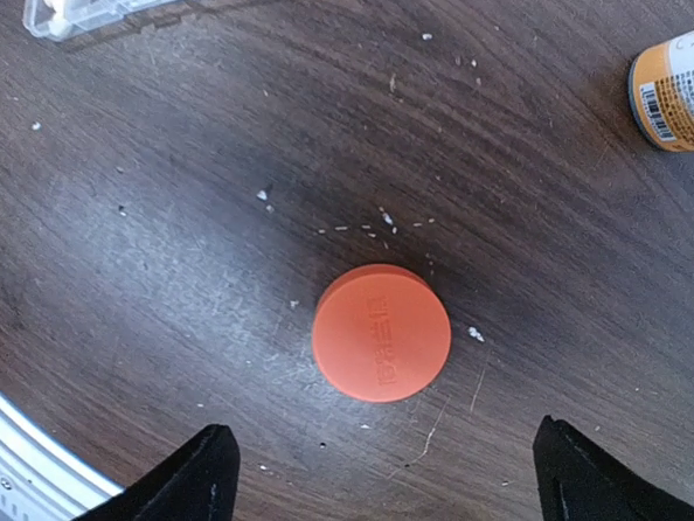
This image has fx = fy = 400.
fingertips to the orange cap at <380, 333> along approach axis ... 51 millimetres.
